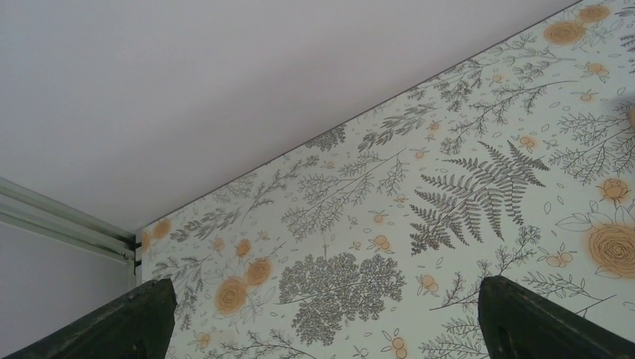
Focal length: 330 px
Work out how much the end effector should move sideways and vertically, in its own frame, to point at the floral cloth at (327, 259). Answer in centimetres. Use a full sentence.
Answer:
The alignment correction needed for the floral cloth at (327, 259) in the end effector's frame is 0.5 cm right and 15.1 cm down.
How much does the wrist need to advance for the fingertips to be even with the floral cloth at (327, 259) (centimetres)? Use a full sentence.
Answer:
For the fingertips to be even with the floral cloth at (327, 259), the arm must advance 20.3 cm.
